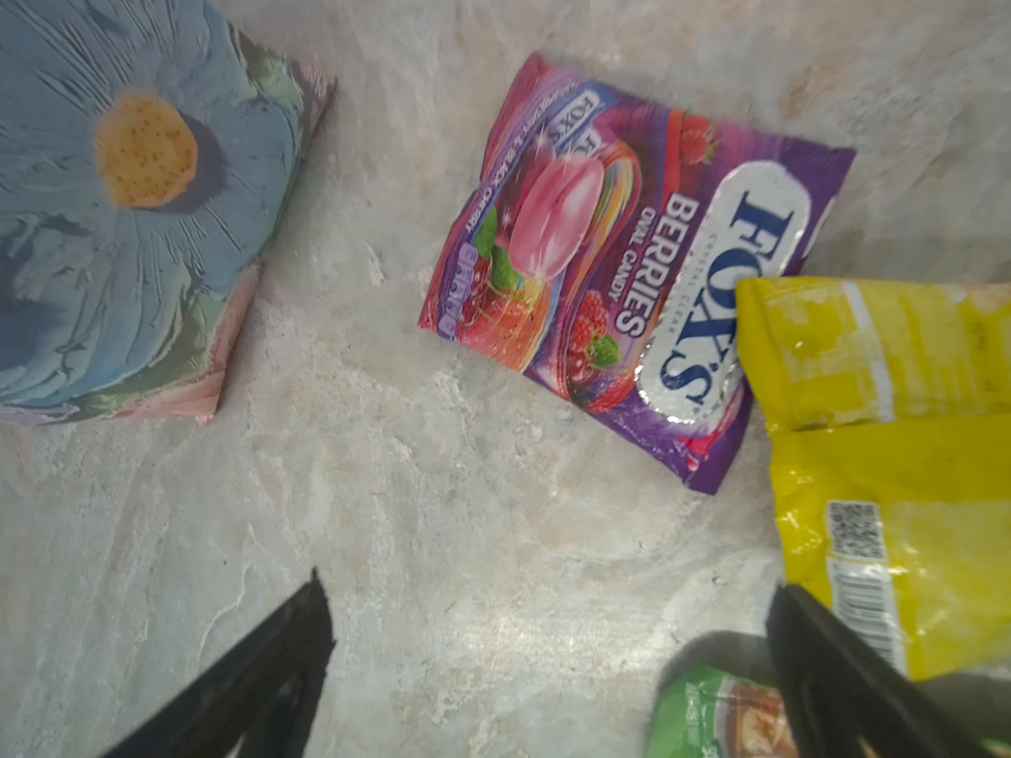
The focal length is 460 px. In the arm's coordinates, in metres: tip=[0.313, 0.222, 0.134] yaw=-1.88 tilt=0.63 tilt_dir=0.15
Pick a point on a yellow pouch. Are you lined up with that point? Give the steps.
Yellow pouch: pixel (1000, 448)
Where the gripper would land, going straight down: (628, 489)
Offset right in the image ≈ 0.114 m
Offset up in the image ≈ 0.026 m
Image right, in the arm's axes = (cos(yaw), sin(yaw)) = (cos(-1.88), sin(-1.88)) = (-0.304, -0.953)
Image up, in the arm's axes = (-sin(yaw), cos(yaw)) = (0.953, -0.304)
Move = offset right * image right + offset up * image up = 0.114 * (-0.304, -0.953) + 0.026 * (0.953, -0.304) = (-0.010, -0.117) m
Target = tip + move = (0.313, 0.222) + (-0.010, -0.117) = (0.303, 0.105) m
Length of the move = sqrt((-0.010)^2 + (-0.117)^2) = 0.117 m
Lined up (within 0.02 m)? 0.117 >= 0.02, so no
